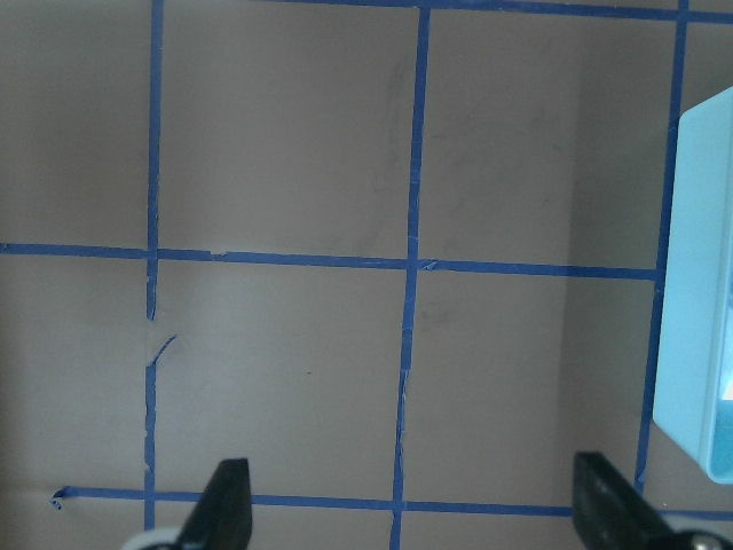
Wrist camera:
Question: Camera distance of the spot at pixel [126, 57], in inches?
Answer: 19.1

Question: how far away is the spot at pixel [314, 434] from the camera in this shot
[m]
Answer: 0.518

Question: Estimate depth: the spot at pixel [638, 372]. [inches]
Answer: 20.2

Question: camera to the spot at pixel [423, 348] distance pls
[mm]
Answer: 511

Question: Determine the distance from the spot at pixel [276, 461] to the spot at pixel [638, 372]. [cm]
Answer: 36.1

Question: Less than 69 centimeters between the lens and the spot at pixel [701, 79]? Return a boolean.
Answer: True

